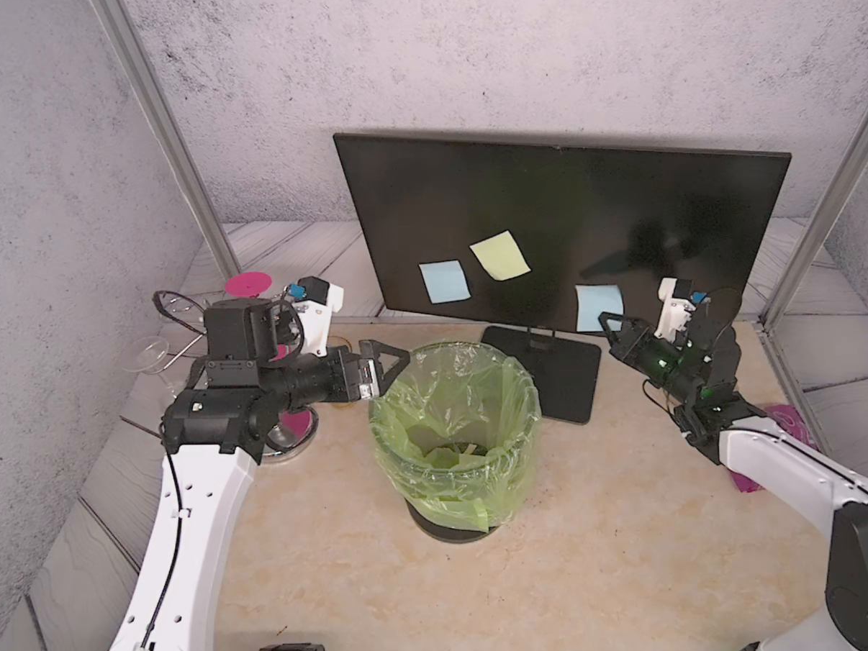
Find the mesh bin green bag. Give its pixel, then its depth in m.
(454, 422), 0.892 m
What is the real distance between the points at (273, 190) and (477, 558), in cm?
76.6
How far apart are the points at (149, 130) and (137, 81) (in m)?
0.079
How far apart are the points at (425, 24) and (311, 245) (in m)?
0.484
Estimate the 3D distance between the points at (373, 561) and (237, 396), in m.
0.493
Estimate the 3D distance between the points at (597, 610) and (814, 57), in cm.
92.7
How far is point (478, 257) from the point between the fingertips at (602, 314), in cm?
22.0
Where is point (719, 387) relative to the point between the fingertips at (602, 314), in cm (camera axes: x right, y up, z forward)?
11.0, -10.4, -16.6
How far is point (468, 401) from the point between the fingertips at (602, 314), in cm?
25.0
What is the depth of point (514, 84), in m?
0.887
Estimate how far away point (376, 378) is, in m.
0.612
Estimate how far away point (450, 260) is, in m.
0.907
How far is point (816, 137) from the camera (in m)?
0.952
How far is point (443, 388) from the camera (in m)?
0.853
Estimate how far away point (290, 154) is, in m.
0.974
